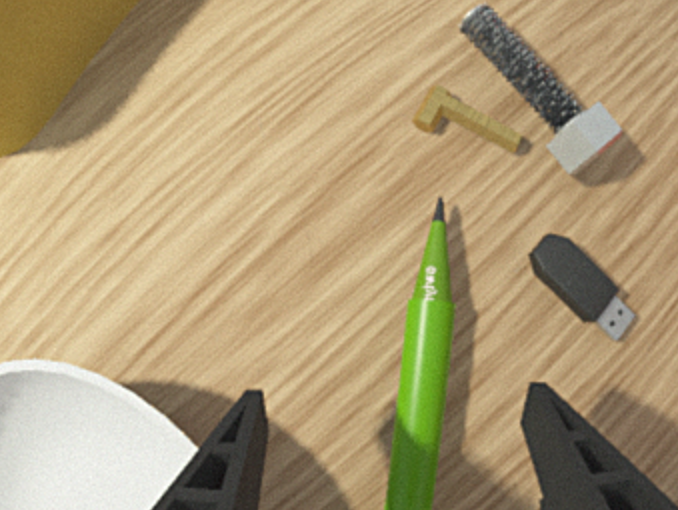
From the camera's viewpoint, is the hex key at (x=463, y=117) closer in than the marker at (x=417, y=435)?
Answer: No.
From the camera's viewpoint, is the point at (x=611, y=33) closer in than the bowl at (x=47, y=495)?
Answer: No.
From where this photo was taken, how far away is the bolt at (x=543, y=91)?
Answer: Around 158mm.
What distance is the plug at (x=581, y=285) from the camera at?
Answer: Around 155mm.
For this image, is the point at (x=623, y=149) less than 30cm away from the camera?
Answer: Yes.
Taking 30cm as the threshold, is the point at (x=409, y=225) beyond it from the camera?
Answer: No.
